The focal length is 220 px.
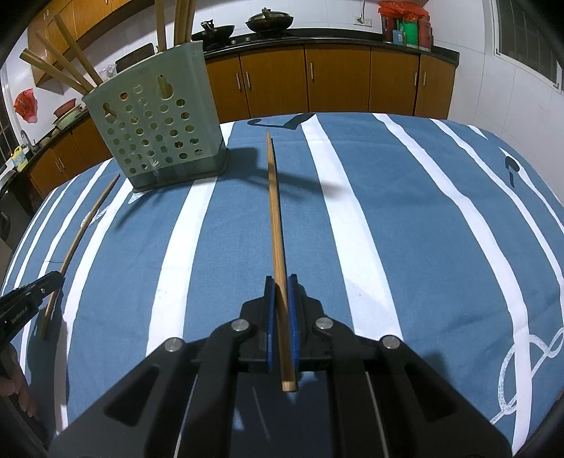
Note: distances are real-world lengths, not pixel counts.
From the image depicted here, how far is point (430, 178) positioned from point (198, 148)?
0.253 meters

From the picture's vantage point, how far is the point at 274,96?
1.176 metres

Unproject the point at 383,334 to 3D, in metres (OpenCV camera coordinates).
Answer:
(0.060, 0.062, 0.106)

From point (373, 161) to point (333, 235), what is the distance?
4.67 inches

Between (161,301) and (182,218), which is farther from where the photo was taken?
(182,218)

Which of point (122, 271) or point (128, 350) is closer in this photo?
point (128, 350)

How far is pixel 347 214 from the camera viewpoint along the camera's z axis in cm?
16.9

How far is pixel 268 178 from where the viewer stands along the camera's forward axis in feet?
0.696

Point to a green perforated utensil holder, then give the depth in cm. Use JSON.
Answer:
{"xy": [154, 130], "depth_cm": 17.5}

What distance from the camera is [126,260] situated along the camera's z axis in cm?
16.1

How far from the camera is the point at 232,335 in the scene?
0.070m

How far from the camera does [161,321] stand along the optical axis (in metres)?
0.124

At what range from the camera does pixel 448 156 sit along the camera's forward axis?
0.224 meters

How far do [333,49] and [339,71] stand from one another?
15.2cm

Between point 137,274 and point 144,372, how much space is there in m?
0.128

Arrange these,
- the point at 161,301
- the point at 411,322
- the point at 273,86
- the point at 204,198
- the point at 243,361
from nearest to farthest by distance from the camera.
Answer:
the point at 243,361 → the point at 411,322 → the point at 161,301 → the point at 204,198 → the point at 273,86

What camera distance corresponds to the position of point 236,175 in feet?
0.725

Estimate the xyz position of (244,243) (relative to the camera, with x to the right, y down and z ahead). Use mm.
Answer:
(-27, 11, 161)
